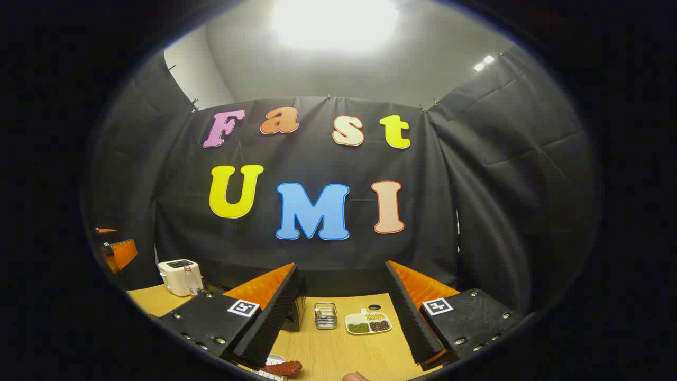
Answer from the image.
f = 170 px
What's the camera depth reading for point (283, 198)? 741 millimetres
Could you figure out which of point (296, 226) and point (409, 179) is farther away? point (409, 179)
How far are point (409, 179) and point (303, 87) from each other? 2138 millimetres
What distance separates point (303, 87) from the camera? 1918 millimetres
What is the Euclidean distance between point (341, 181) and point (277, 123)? 530 millimetres
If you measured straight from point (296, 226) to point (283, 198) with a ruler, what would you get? 152 millimetres
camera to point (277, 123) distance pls 841 millimetres
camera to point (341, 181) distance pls 793 millimetres
